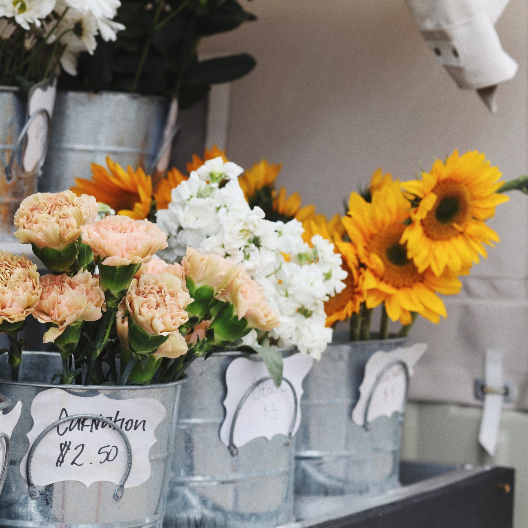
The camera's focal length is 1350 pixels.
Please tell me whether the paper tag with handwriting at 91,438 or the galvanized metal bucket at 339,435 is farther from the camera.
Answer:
The farther one is the galvanized metal bucket.
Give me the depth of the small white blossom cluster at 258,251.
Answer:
The depth is 1.34 metres.
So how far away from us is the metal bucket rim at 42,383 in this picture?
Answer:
That's 1.15 metres.
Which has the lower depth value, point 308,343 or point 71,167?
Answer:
Going with point 308,343.
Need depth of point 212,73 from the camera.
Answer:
Approximately 1.74 metres.
